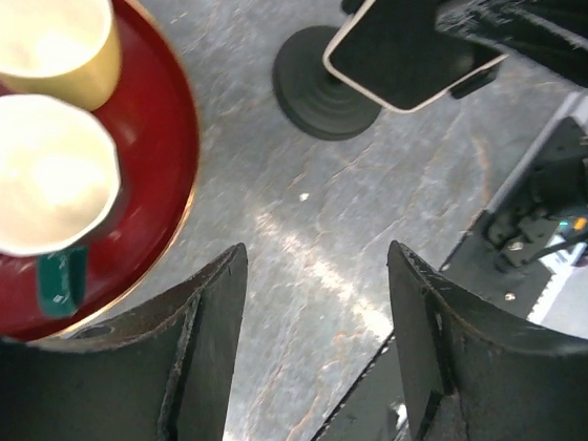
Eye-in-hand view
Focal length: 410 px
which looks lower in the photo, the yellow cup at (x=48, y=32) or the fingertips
The fingertips
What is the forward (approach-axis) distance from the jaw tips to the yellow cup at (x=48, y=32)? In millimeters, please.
About 142 mm
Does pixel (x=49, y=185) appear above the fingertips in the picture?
Yes
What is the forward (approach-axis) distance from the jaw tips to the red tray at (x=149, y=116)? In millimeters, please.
About 191 mm
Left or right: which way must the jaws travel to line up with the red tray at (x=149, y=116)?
Left
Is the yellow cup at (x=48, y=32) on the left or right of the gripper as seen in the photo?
Left
